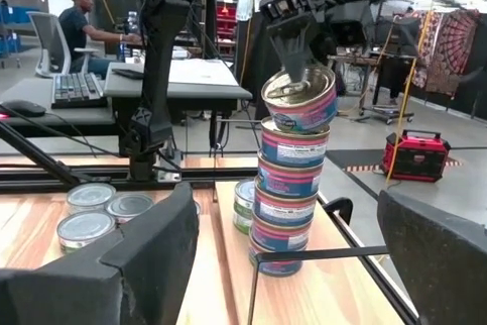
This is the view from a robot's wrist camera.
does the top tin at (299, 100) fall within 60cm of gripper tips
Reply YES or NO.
YES

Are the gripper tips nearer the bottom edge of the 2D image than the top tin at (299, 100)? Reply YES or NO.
YES

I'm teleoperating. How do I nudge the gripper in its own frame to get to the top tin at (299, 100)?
3.2cm to the right, then 2.8cm down, then 26.9cm forward

